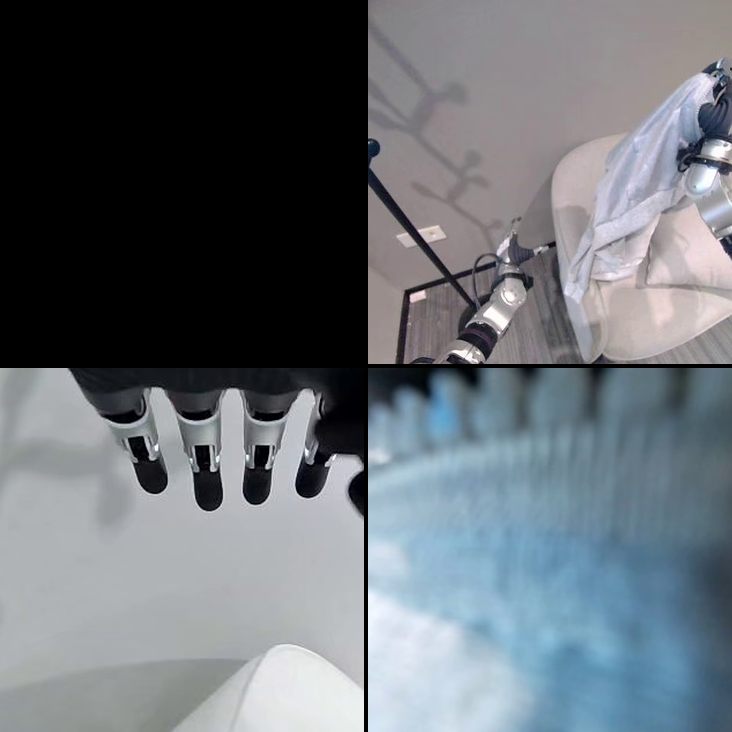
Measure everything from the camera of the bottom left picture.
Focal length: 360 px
What's the distance to the spot at (94, 555) from the camera position? Round it. 0.48 m
Need depth of the spot at (37, 575) from the camera. Round it. 0.49 m
i need the depth for the spot at (11, 623)
Round it. 0.50 m
what depth is the spot at (348, 552) at
Round it. 0.44 m
